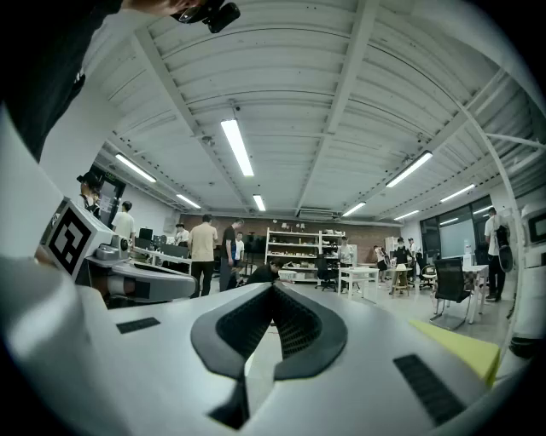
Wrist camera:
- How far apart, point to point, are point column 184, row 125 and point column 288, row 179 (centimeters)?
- 239.3 cm.
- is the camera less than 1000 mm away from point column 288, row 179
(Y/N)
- N.
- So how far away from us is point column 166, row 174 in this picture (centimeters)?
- 295.8 cm.
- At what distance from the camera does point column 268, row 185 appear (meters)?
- 3.446 m.
